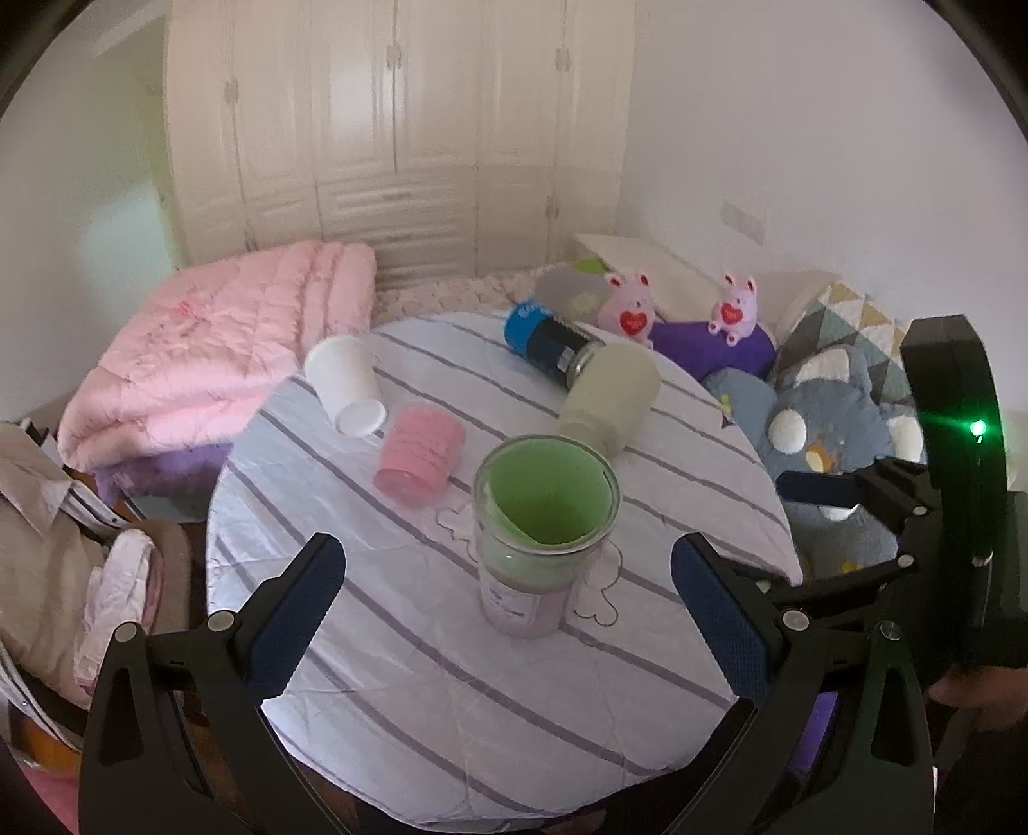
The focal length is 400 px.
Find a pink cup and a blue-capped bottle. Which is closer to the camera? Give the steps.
Pink cup: at (426, 436), depth ≈ 29.9 cm
Blue-capped bottle: at (537, 334), depth ≈ 41.8 cm
Depths: 29.9 < 41.8
Closer: pink cup
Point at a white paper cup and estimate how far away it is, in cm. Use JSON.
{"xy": [340, 363], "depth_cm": 34.8}
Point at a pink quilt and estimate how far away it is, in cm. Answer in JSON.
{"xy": [223, 331], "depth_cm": 81.2}
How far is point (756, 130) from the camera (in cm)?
87.2
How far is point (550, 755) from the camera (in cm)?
17.3
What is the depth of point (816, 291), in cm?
73.9
